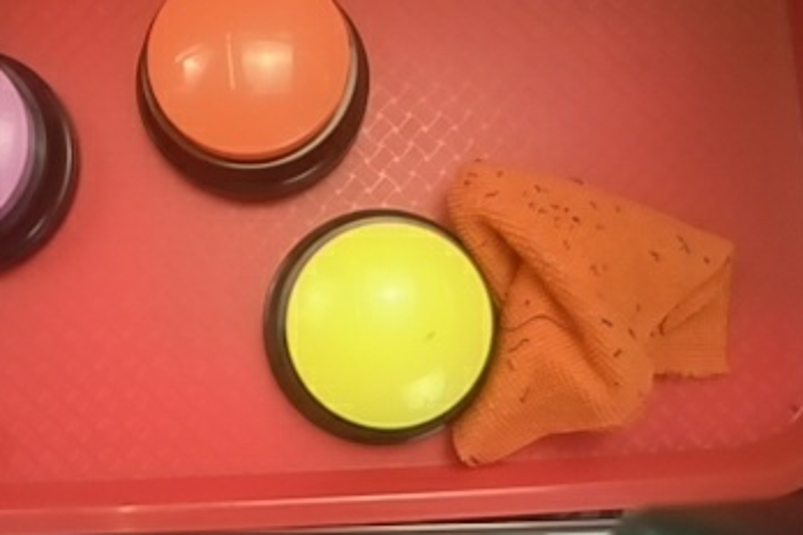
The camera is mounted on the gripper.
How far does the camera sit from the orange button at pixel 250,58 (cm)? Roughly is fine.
27 centimetres

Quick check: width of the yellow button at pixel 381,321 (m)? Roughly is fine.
0.08 metres

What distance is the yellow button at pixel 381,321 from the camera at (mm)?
265 millimetres

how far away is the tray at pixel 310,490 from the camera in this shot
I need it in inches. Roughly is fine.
11 inches

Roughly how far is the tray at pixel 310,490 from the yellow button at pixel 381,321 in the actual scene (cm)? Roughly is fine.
7 centimetres

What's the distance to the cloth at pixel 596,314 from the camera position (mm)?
273 millimetres

